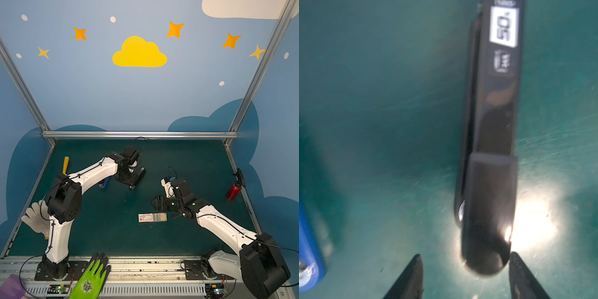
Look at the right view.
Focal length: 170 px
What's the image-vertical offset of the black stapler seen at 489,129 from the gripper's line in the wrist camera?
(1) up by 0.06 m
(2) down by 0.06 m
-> 1
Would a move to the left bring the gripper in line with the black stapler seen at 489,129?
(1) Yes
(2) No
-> 2
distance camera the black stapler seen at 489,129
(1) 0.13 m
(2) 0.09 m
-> 2
